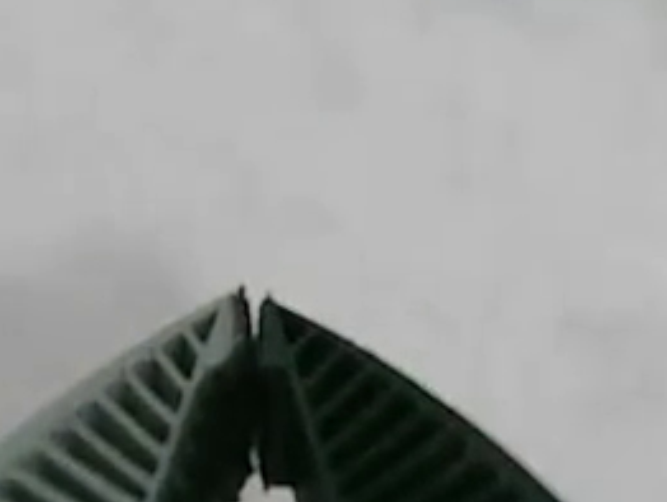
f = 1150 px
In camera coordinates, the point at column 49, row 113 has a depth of 20.1 cm.
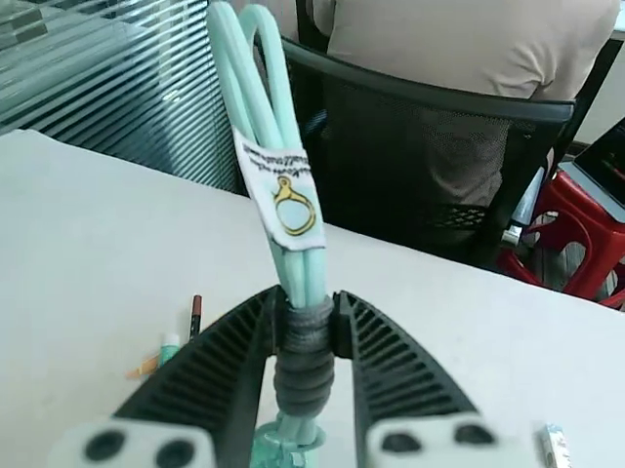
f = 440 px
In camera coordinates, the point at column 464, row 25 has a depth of 55.9 cm.
